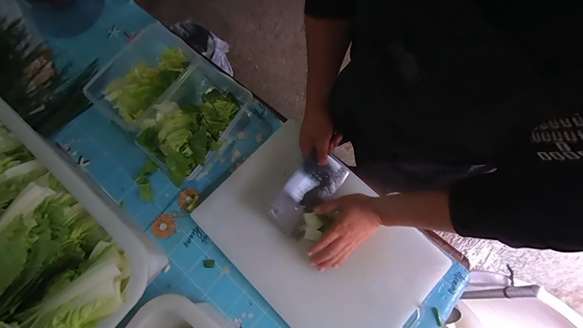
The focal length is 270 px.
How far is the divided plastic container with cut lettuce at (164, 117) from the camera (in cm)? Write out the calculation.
Endpoints: (121, 48), (224, 150)
Actual size ≈ 34.6 cm
Apparent size = √((224 − 121)² + (150 − 48)²) = 145 px
Distance = focal length × actual size / apparent size = 270 × 34.6 / 145 = 64.4 cm
